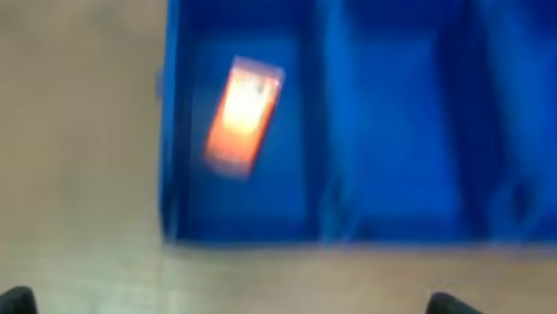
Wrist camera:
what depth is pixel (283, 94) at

The camera is 33.6cm from pixel (283, 94).

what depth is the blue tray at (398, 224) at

The camera is 30.5cm from the blue tray at (398, 224).

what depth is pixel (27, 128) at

The camera is 31.3cm from pixel (27, 128).

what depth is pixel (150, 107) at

The camera is 33.0cm from pixel (150, 107).

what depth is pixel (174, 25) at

The camera is 26.0cm from pixel (174, 25).

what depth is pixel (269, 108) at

The camera is 29.7cm from pixel (269, 108).

